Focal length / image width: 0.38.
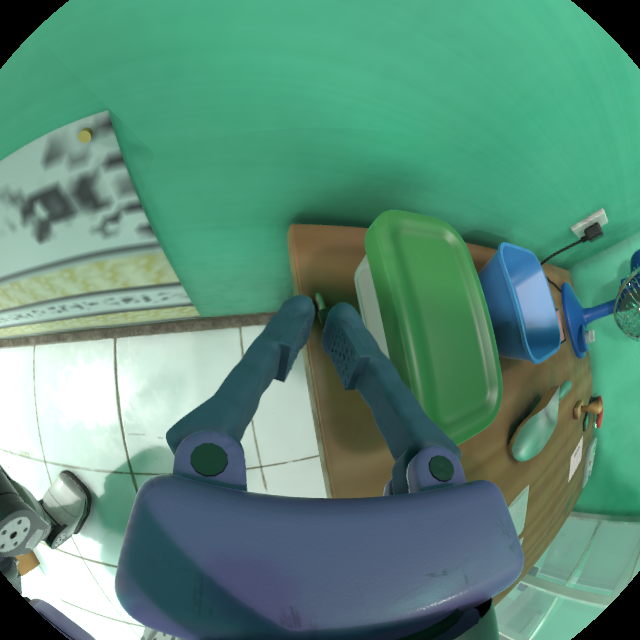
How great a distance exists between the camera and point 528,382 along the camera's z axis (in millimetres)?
265

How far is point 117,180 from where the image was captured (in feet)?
0.37

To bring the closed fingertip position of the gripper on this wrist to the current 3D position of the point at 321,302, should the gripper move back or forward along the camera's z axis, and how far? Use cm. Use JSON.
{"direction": "forward", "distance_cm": 5.4}

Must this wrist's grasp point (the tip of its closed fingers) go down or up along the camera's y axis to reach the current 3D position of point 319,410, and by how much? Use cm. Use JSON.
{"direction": "down", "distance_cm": 6.7}

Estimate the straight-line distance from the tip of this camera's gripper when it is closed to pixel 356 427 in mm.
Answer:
99

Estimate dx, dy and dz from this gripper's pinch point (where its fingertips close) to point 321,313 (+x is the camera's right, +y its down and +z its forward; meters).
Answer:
(0.002, -0.006, 0.050)

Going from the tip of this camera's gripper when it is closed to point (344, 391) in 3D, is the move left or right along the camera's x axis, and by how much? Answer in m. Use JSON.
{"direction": "right", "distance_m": 0.020}

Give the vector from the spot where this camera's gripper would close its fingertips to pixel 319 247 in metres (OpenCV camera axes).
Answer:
(0.001, -0.065, 0.075)

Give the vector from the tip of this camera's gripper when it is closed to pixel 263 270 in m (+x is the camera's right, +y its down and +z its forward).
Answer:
(-0.074, -0.067, 0.182)

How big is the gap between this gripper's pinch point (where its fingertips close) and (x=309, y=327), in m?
0.01

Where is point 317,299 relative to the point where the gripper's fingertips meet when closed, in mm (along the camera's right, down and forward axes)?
(-1, -17, 54)

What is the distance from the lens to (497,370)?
152mm

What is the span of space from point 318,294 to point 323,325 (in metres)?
0.03

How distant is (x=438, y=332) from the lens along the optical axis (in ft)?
0.48

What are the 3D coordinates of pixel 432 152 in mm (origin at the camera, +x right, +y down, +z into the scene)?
(88, -132, 147)

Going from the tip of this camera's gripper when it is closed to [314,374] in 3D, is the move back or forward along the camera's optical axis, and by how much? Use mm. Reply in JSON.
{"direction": "forward", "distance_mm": 45}

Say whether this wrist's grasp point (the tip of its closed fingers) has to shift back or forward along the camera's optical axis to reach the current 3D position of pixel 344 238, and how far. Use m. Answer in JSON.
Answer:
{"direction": "forward", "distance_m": 0.086}

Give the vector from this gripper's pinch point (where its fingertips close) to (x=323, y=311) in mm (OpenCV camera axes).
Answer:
(4, -7, 50)
